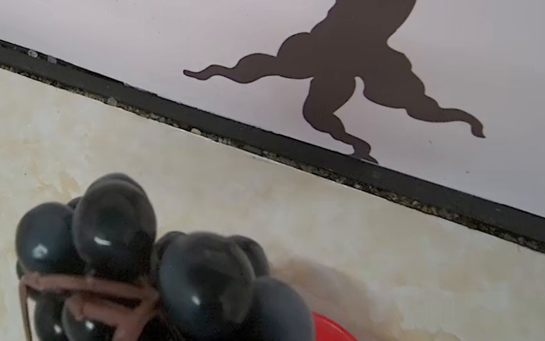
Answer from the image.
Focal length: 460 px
(1) Give me the depth of pixel (58, 44). A rough figure will do. Answer in a sentence.
Solution: The depth of pixel (58, 44) is 18 inches.
(2) depth from camera for pixel (58, 185)
A rough figure will do. Answer in a sentence.
Solution: The range from the camera to pixel (58, 185) is 16 inches.
(3) depth of pixel (475, 169)
A rough figure will do. Answer in a sentence.
Solution: From the viewpoint of this photo, pixel (475, 169) is 19 inches away.
(4) depth from camera for pixel (149, 43)
A rough figure will do. Answer in a sentence.
Solution: From the look of it, pixel (149, 43) is 17 inches from the camera.
(5) How far into the scene is pixel (327, 43), counting from the camera? A rough figure will do. Answer in a sentence.
Solution: Seen from the camera, pixel (327, 43) lies at a depth of 16 inches.
(6) I want to know how far pixel (288, 137) is from the camera. A rough figure will do. Answer in a sentence.
Solution: Looking through the camera, pixel (288, 137) is about 19 inches away.
